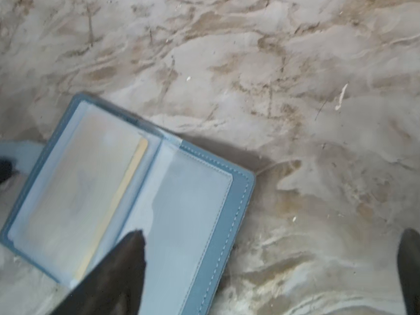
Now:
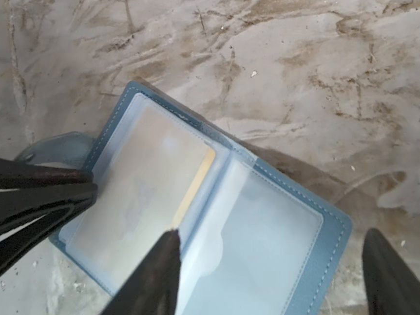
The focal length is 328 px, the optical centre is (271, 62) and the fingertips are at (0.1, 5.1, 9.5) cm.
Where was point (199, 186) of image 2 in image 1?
[134, 171]
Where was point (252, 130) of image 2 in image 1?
[182, 125]
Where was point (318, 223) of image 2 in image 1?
[228, 181]
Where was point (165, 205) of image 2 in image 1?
[104, 191]
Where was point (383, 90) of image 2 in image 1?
[289, 94]
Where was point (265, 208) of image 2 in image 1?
[187, 177]
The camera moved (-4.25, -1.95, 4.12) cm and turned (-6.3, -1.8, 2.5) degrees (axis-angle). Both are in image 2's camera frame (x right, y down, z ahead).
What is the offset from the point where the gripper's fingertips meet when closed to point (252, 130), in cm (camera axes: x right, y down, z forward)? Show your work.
In image 1: (182, 125)
Lens distortion: small
Corrected for the turn = (182, 125) rotated by (6.3, 1.8, -2.5) degrees = (196, 91)
Parallax in x = 196 - 252 = -56 px
Pixels from centre = 196 - 271 = -75 px
Depth = (focal length * move right - pixels from centre * move ahead) / parallax = (328 * (-4.25) - (-75) * 4.12) / (-56) = (-1394 - (-309)) / (-56) = -1085 / (-56) = 19.4 cm
Right of the camera: about -1.1 cm
Down from the camera: about 3.7 cm
From the fingertips = (right, down, depth) - fingertips = (-1.1, 3.7, 19.4) - (0.1, 5.1, 9.5) = (-1.2, -1.4, 9.9) cm
Between the fingers? no
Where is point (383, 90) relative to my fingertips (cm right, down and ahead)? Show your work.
In image 1: (289, 94)
Lens distortion: small
Corrected for the turn = (289, 94) rotated by (6.3, 1.8, -2.5) degrees = (300, 57)
Parallax in x = 300 - 383 = -83 px
Pixels from centre = 300 - 271 = 29 px
Depth = (focal length * move right - pixels from centre * move ahead) / parallax = (328 * (-4.25) - 29 * 4.12) / (-83) = (-1394 - 119.48) / (-83) = -1513.48 / (-83) = 18.2 cm
Right of the camera = (x - centre x) * depth / focal length = (383 - 271) * 18.2 / 328 = 6.2 cm
Down from the camera = (y - centre y) * depth / focal length = (90 - 62) * 18.2 / 328 = 1.6 cm
From the fingertips = (right, down, depth) - fingertips = (6.2, 1.6, 18.2) - (0.1, 5.1, 9.5) = (6.1, -3.5, 8.7) cm
Between the fingers? no
